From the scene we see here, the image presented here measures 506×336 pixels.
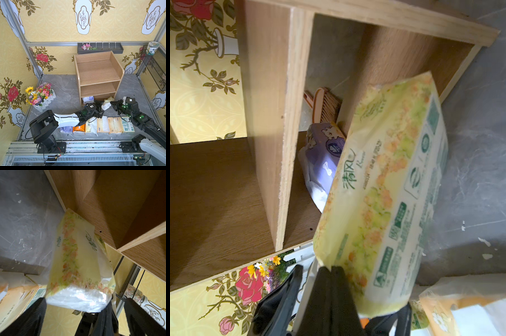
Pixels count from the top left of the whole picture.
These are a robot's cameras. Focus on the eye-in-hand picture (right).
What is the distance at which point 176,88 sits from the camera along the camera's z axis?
19.12 inches

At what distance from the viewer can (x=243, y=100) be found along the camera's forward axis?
59.2cm

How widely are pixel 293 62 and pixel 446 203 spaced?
214 millimetres

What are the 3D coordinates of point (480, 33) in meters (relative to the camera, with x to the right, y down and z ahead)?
(0.110, -0.097, 0.154)

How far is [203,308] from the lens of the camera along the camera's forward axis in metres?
0.603

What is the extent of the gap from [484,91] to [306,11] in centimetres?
17.4

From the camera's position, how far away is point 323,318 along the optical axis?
2.50 inches

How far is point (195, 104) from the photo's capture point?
1.766 ft

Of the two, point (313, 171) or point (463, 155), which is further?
point (313, 171)

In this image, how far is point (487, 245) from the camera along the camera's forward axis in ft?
0.644

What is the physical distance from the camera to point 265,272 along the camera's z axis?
1.923 ft

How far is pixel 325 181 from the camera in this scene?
0.981 ft

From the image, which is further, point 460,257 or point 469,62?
point 460,257

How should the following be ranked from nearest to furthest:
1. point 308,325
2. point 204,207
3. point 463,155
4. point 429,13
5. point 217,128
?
point 308,325 < point 429,13 < point 463,155 < point 204,207 < point 217,128

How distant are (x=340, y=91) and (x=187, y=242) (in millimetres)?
350

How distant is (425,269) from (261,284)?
2.169ft

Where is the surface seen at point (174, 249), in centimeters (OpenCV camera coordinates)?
(-23.6, 11.0, 25.7)
